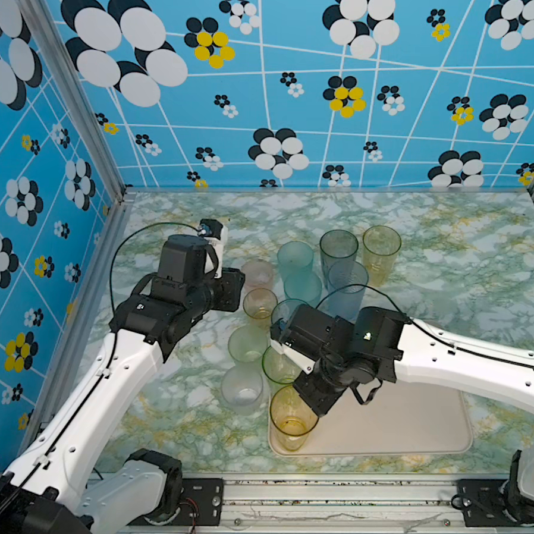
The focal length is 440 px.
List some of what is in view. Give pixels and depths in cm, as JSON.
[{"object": "grey tall glass", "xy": [336, 245], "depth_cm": 98.0}]
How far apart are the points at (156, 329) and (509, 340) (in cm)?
75.9
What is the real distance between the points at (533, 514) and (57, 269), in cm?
100.4
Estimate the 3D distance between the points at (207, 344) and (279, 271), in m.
0.220
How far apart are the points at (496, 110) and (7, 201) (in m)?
1.086
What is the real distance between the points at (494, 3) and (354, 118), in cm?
37.7
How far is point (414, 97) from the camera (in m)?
1.051
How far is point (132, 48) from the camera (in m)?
0.959
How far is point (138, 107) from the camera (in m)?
1.073
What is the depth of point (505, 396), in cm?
46.4
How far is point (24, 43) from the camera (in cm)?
86.5
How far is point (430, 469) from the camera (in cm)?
79.0
